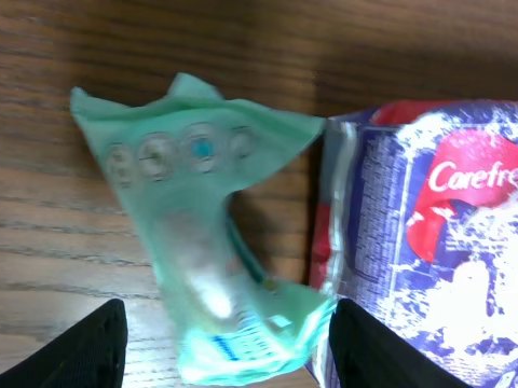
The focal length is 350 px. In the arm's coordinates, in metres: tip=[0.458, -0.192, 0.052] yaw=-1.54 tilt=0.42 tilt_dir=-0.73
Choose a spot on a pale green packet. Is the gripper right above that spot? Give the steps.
Pale green packet: at (186, 149)
Spot straight below the gripper: (210, 295)
Error right in the image ≈ -0.007 m
Error up in the image ≈ 0.044 m
Image right, in the arm's axes = (cos(yaw), sin(yaw)) = (cos(-1.54), sin(-1.54)) = (0.031, -1.000)
Image up, in the arm's axes = (-sin(yaw), cos(yaw)) = (1.000, 0.031)
Move = error right · image right + error up · image up = -0.007 · (0.031, -1.000) + 0.044 · (1.000, 0.031) = (0.044, 0.008) m
Goal = tip + move = (0.458, -0.192) + (0.044, 0.008) = (0.502, -0.184) m
Length of the move = √(0.044² + 0.008²) = 0.045 m
Lined up (within 0.02 m)? 0.045 ≥ 0.02, so no
